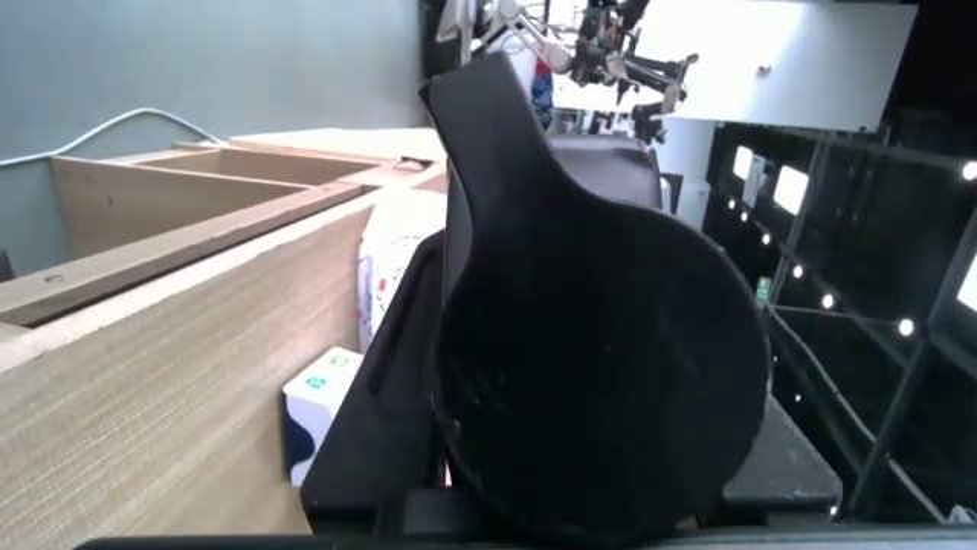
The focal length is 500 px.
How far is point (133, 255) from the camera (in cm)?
42.1
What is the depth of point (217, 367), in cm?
37.3
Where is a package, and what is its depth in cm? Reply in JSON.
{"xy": [316, 388], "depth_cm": 46.2}
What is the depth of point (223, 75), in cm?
125.8
